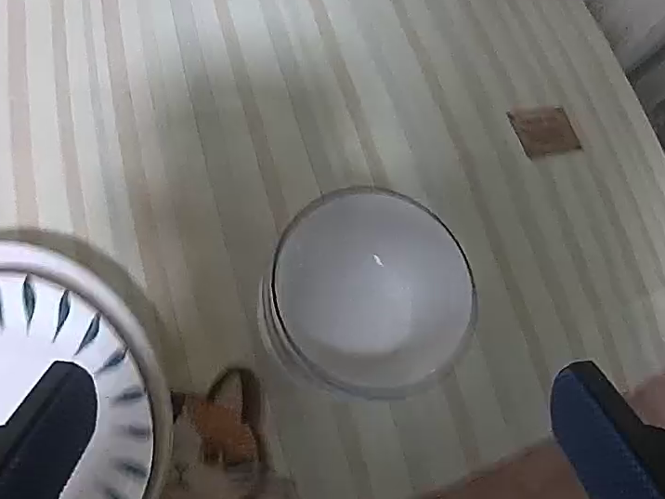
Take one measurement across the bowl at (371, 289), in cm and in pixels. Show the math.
Physical size ≈ 11.8 cm
Edges: (273, 259), (473, 329)
Size in the image = √((473 − 273)² + (329 − 259)²) = 212 px
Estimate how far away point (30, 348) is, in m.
0.311
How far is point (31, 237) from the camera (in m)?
0.356
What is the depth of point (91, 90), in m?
0.408
